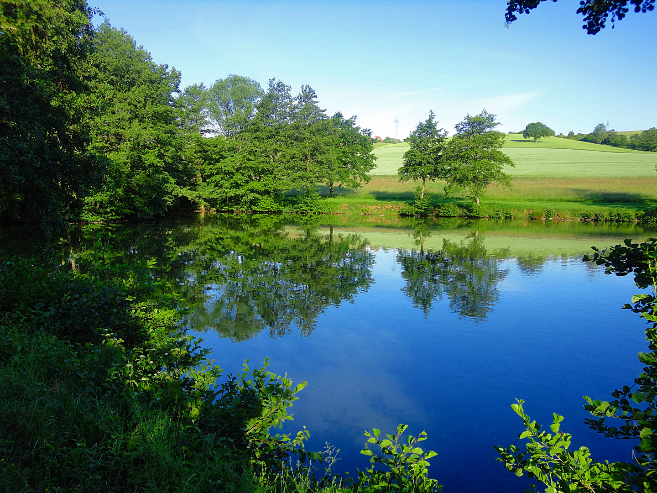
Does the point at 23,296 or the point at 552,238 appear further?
the point at 552,238

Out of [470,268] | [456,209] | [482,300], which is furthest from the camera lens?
[456,209]

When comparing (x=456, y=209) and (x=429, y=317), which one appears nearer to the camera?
(x=429, y=317)

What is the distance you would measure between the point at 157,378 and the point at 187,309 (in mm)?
2548

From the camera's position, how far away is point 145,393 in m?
4.31

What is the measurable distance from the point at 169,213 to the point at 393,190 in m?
32.7

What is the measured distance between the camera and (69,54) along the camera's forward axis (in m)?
13.7

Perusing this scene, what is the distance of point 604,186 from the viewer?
48688 mm

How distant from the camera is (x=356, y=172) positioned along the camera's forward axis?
2345 inches

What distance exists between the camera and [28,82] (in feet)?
34.3

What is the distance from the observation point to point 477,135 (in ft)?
144

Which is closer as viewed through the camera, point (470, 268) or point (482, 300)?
point (482, 300)

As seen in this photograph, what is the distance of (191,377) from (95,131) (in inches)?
1155

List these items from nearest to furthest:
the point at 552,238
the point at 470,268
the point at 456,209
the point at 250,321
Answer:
the point at 250,321 < the point at 470,268 < the point at 552,238 < the point at 456,209

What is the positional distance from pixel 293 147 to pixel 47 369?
4730cm

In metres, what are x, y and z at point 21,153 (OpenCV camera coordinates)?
(-8.22, -2.50, 10.20)

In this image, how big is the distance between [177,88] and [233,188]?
13.2 m

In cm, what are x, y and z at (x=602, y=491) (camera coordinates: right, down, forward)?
(197, 177, 275)

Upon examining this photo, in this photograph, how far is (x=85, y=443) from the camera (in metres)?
3.26

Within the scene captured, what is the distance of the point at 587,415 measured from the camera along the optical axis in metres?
6.62

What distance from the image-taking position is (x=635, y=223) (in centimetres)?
3653

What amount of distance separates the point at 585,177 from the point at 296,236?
46.8 m

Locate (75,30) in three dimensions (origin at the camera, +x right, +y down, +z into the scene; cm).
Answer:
(-918, -784, 1385)
